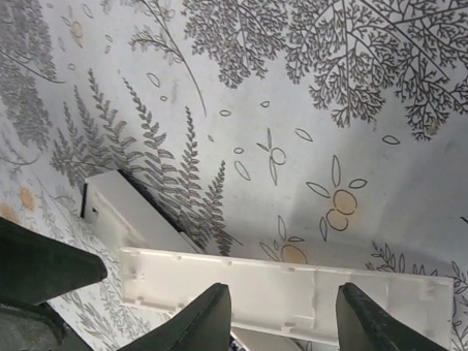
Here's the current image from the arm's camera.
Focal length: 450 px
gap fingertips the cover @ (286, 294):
1.0 inches
